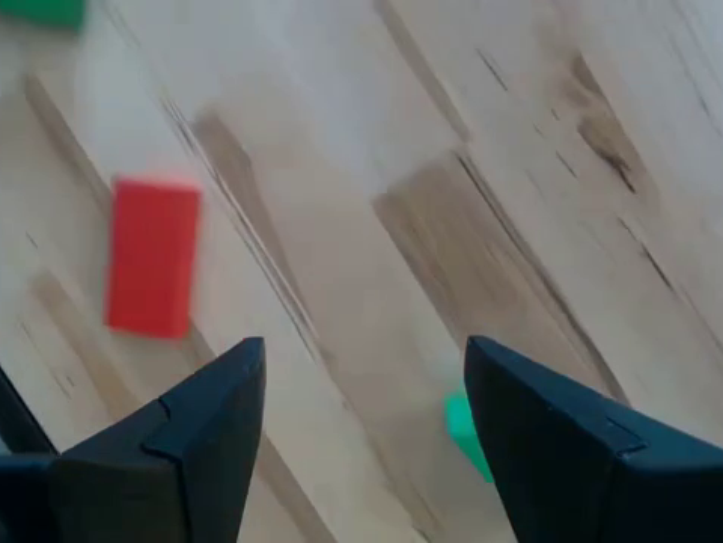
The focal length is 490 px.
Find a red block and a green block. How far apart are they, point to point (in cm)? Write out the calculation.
Red block: pixel (155, 202), depth ≈ 18.3 cm
Green block: pixel (463, 435), depth ≈ 18.7 cm
Offset across the image ≈ 14.6 cm
Depth offset = 18.7 − 18.3 = 0.4 cm
Total distance = √(offset across the image² + depth offset²) = √(14.6² + 0.4²) = 14.6 cm
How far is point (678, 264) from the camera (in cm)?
17.4
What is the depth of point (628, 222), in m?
0.17
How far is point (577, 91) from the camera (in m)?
0.17
